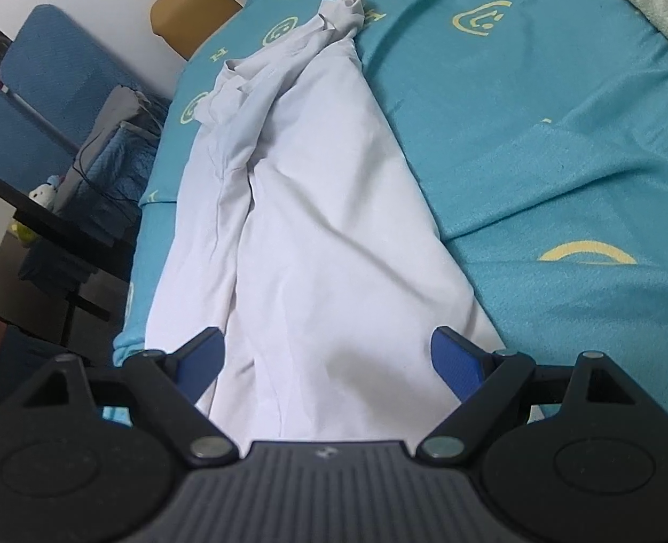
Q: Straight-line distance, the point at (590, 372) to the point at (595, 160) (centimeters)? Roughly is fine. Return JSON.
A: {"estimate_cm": 17}
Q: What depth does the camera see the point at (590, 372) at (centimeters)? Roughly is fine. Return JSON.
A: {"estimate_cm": 8}
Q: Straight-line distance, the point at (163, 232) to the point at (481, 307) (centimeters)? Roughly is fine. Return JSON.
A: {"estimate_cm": 41}
